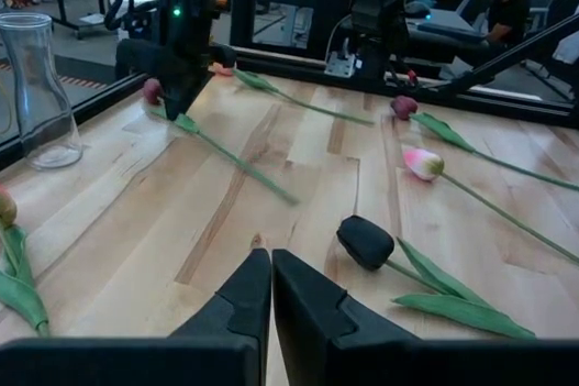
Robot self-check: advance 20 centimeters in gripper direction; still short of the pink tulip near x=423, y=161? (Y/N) Y
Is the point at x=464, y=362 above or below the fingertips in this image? The point at x=464, y=362 appears below the fingertips in the image.
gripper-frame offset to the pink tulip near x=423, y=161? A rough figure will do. Go 0.20 meters to the right, 0.04 meters down and 0.31 meters forward.
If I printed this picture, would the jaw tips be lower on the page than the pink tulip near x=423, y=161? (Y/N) Y.
